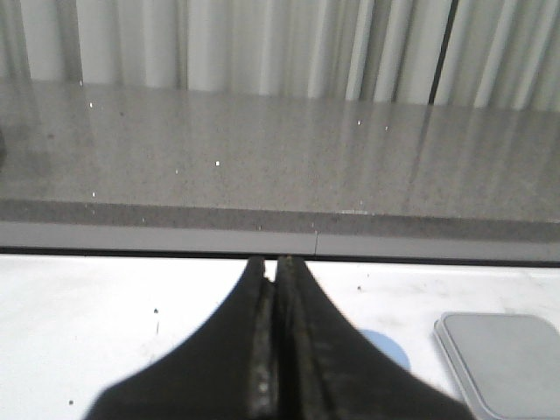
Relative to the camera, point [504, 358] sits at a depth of 47.5 centimeters.
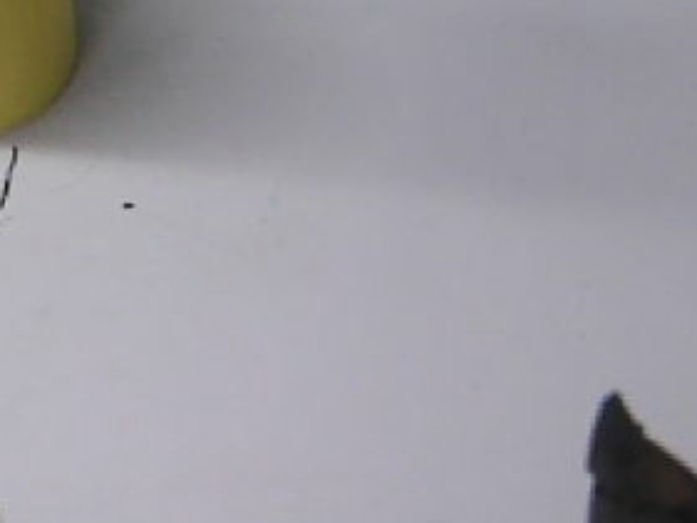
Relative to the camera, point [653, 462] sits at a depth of 10.9 centimeters.
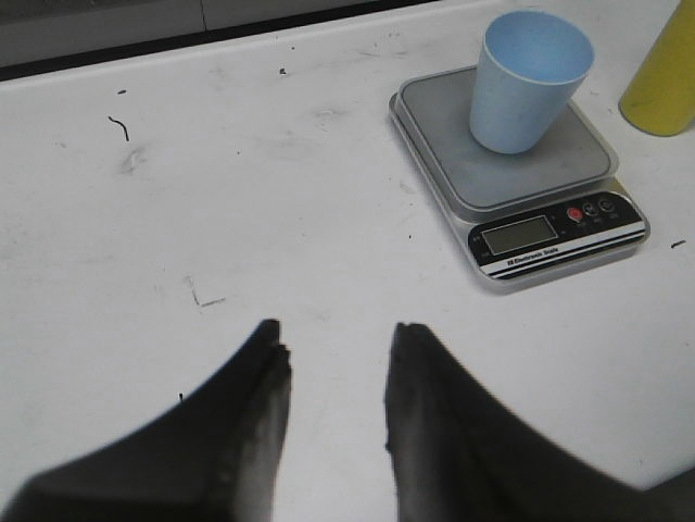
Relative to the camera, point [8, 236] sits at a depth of 39.7 centimeters.
